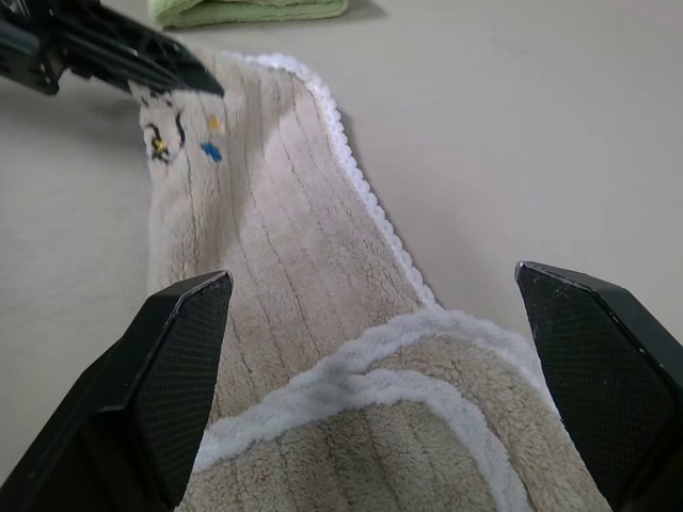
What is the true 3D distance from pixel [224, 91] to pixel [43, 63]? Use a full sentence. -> The distance separating pixel [224, 91] and pixel [43, 63] is roughly 7.9 cm.
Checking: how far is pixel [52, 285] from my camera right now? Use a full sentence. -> The camera depth at pixel [52, 285] is 16.5 cm.
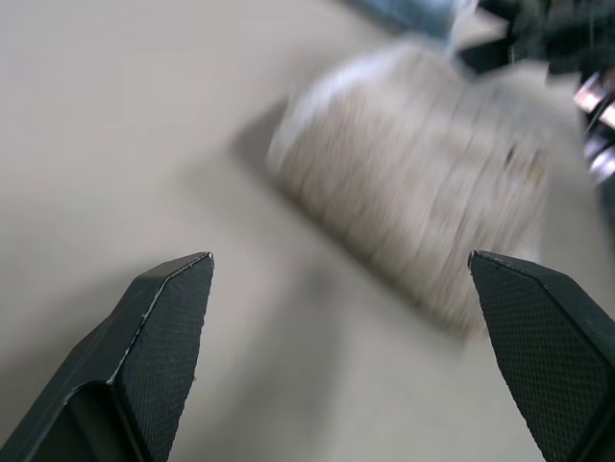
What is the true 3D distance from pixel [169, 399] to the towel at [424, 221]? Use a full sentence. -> The distance separating pixel [169, 399] and the towel at [424, 221] is roughly 9.8 cm.
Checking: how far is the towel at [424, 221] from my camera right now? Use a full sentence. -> The camera depth at the towel at [424, 221] is 13.3 cm.
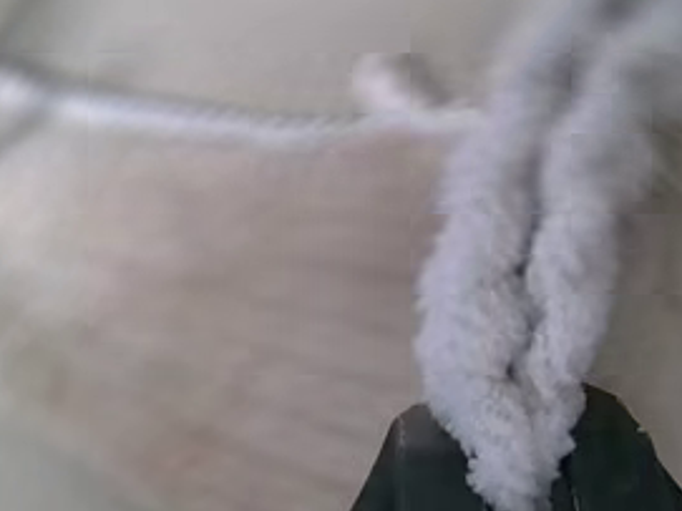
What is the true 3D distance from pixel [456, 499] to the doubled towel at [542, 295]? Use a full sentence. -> The distance separating pixel [456, 499] and the doubled towel at [542, 295] is roughly 1.9 cm.
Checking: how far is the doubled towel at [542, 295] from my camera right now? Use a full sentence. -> The camera depth at the doubled towel at [542, 295] is 7.8 cm.
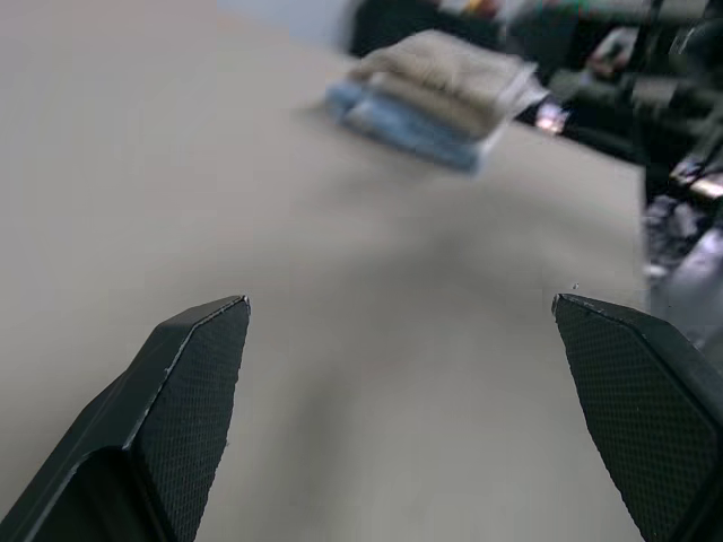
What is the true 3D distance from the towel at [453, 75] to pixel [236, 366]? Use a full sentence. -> The distance separating the towel at [453, 75] and pixel [236, 366] is roughly 37.6 cm.
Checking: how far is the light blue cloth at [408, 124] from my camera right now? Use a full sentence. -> The camera depth at the light blue cloth at [408, 124] is 40.9 cm.
